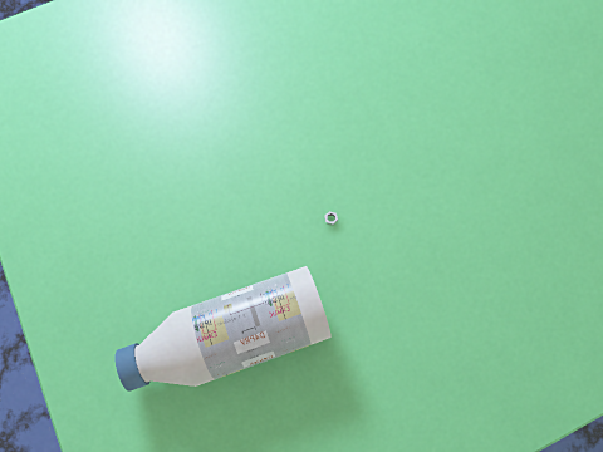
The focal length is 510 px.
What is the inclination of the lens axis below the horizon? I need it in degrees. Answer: 73°.
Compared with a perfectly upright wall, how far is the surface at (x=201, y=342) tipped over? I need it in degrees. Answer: 83°.
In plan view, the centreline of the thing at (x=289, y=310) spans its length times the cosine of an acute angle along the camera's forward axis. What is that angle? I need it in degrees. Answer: 73°.
